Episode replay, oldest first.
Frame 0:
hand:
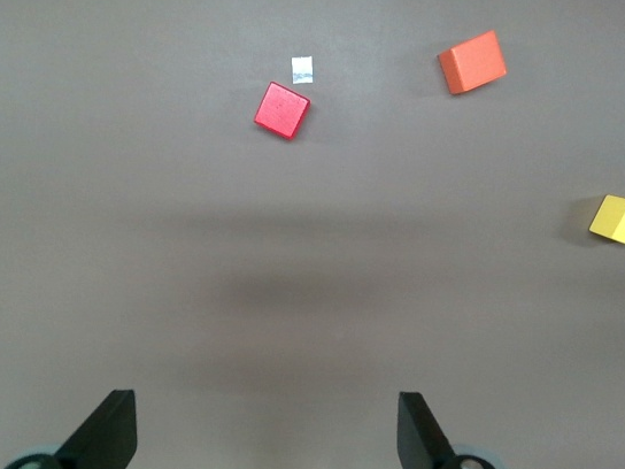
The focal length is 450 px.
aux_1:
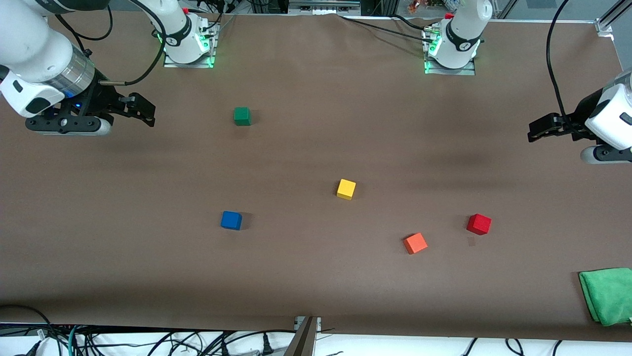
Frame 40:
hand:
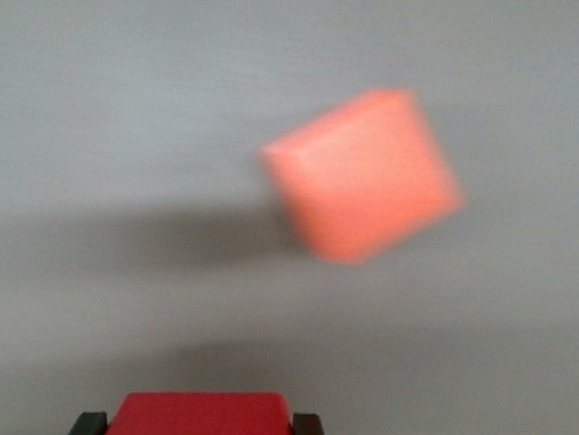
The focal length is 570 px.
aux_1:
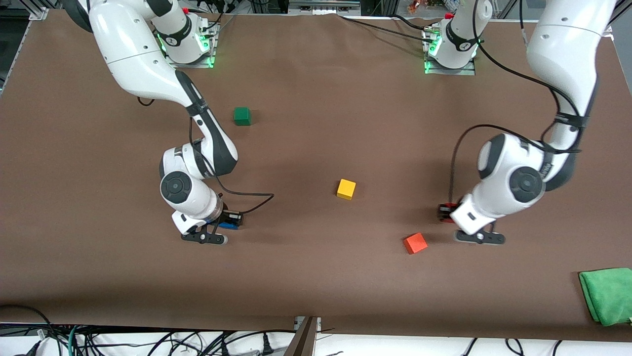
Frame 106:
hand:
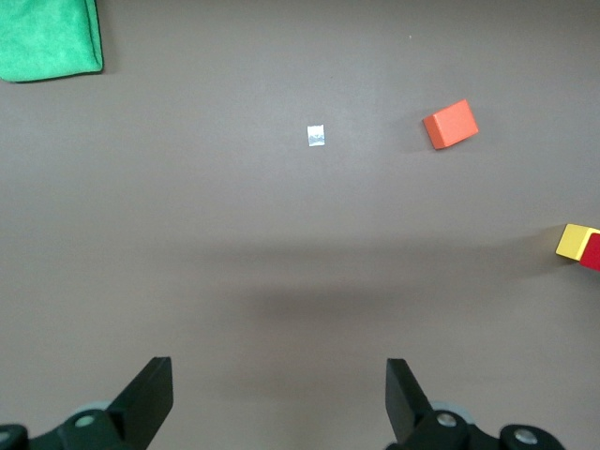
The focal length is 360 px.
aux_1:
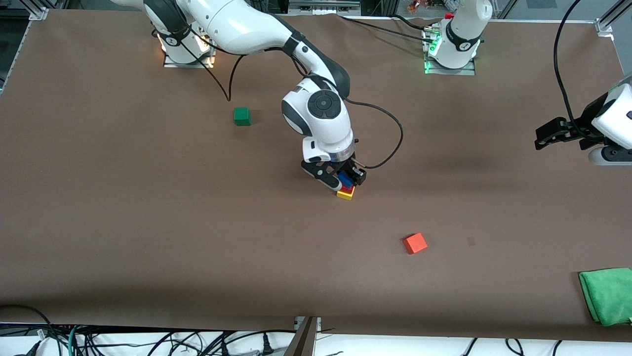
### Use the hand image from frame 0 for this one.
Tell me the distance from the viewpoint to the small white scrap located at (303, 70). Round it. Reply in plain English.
The distance between the lens and the small white scrap located at (303, 70) is 0.53 m.

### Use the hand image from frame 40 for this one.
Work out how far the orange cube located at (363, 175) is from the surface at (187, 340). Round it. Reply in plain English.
The orange cube located at (363, 175) and the surface at (187, 340) sit about 0.11 m from each other.

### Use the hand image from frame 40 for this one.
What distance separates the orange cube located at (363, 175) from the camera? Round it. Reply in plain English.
The camera sees the orange cube located at (363, 175) at a depth of 0.22 m.

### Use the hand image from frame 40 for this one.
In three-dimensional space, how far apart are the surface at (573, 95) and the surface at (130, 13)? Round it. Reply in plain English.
The surface at (573, 95) and the surface at (130, 13) sit about 0.20 m from each other.

